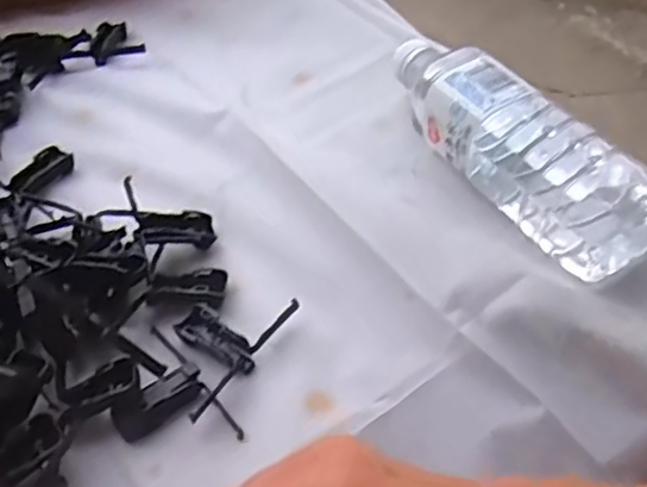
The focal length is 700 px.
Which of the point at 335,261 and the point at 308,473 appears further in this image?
the point at 335,261

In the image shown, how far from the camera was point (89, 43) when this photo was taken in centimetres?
57.9

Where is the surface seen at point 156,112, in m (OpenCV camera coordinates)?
(-0.123, -0.096, 0.516)

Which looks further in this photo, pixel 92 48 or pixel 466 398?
pixel 92 48

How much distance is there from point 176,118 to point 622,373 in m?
0.339

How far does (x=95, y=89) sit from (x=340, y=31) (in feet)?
0.664

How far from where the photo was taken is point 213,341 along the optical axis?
1.250 ft

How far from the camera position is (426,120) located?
0.457 meters

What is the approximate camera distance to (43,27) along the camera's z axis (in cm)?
62.6

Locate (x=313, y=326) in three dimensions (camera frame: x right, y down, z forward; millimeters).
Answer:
(-6, 46, 389)

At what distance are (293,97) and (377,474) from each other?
35.1 centimetres

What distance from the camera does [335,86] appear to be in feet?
1.736

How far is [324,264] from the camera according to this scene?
409 millimetres

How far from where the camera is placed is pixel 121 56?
57.2cm

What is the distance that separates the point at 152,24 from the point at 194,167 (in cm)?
19.9

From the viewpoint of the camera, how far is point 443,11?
5.432ft

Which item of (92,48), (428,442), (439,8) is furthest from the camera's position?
(439,8)

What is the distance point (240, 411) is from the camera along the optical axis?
0.360m

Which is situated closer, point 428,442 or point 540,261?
point 428,442

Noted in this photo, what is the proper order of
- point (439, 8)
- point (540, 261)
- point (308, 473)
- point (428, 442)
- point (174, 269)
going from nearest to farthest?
point (308, 473), point (428, 442), point (540, 261), point (174, 269), point (439, 8)

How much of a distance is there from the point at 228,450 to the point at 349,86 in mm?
293

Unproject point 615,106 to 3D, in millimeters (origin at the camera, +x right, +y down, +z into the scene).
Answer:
(569, -267, 1364)

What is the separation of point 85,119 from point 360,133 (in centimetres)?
20.6
